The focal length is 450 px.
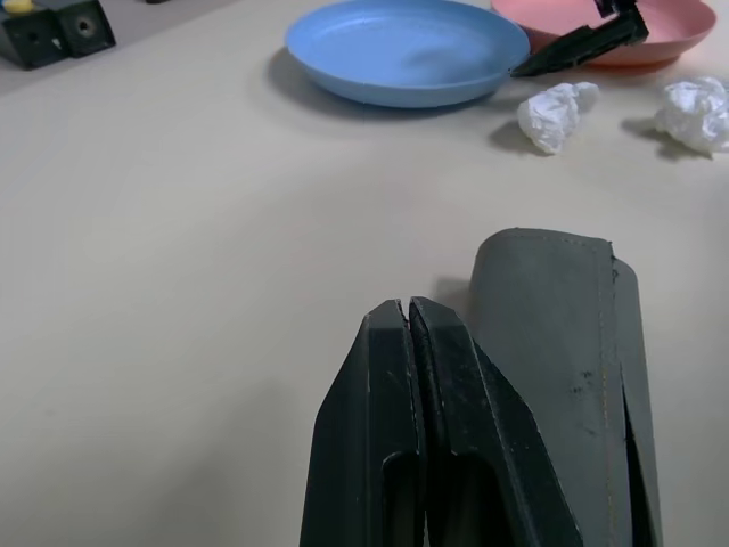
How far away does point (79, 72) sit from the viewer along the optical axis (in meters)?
0.391

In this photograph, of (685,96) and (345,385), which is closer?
(345,385)

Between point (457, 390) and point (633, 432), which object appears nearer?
point (457, 390)

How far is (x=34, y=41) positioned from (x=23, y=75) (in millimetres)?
31

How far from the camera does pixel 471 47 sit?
37.6 centimetres

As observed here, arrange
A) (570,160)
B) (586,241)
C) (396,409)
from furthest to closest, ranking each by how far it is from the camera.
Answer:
1. (570,160)
2. (586,241)
3. (396,409)

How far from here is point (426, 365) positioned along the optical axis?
0.070 meters

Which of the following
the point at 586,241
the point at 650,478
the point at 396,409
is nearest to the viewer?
the point at 396,409

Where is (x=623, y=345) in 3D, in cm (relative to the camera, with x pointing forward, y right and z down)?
(14.9, 8.4, 2.4)

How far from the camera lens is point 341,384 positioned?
0.071 m

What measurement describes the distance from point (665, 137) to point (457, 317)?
0.939ft

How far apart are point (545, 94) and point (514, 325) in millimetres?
196

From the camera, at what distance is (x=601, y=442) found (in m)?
0.120

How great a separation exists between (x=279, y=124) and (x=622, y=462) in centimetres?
27.8

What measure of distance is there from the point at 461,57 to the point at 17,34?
14.84 inches

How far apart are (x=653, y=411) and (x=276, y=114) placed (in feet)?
0.934

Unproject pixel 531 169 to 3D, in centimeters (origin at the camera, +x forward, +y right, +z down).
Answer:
(26.7, 9.6, -6.3)

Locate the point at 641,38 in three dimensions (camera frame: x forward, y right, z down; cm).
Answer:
(28.7, 17.5, -15.2)

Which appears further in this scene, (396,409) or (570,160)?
(570,160)

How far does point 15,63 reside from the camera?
404mm

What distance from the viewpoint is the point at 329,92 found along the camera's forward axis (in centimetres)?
34.0

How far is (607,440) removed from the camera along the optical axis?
0.121 m

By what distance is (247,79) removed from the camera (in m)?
0.362
